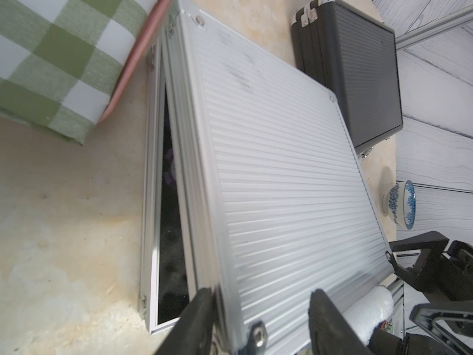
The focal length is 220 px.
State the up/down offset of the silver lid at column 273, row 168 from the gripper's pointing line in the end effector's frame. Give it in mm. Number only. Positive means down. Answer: -27
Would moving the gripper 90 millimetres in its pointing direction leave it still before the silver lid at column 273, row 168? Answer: no
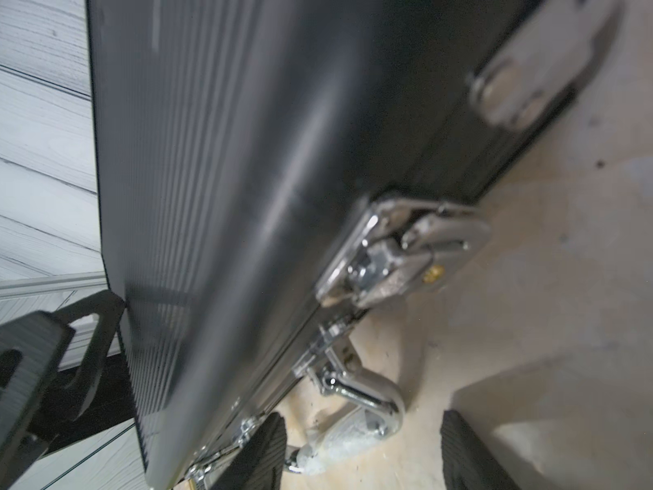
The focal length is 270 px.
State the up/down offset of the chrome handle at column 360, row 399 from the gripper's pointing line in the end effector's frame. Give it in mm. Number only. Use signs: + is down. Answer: -7
